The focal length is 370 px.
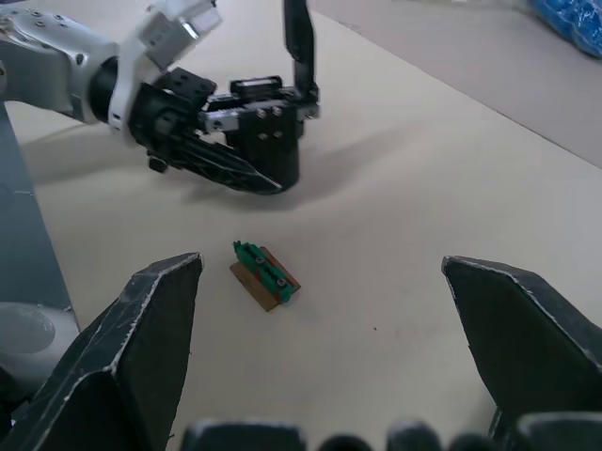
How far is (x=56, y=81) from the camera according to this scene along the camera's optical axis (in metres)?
0.25

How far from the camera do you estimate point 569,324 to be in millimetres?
63

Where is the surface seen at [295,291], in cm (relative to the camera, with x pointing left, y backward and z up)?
(0.3, -22.4, -4.2)

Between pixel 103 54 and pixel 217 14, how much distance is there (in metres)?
0.09

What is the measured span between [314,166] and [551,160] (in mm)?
195

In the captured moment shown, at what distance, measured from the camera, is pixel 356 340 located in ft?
0.67

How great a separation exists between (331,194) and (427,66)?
0.23 m

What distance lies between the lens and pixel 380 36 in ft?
1.48

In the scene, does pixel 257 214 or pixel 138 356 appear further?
pixel 257 214

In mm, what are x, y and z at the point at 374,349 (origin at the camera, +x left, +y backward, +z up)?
(-41, -200, -69)

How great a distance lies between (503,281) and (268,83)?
0.22 m

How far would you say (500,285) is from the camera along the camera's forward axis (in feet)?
0.25

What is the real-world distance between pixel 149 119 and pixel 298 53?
0.10 metres

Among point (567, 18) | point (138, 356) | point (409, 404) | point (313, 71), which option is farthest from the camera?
point (567, 18)

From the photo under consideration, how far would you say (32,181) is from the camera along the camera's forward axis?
0.29m

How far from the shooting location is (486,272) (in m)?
0.08

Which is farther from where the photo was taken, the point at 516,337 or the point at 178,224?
the point at 178,224

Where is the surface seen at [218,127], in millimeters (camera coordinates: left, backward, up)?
(53, -237, 62)

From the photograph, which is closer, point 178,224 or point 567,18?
point 178,224

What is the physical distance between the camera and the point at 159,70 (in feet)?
0.78

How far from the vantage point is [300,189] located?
0.923 ft

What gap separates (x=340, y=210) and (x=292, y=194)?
0.131 feet

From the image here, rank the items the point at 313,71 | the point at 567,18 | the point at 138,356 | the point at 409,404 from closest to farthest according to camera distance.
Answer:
the point at 138,356 < the point at 409,404 < the point at 313,71 < the point at 567,18
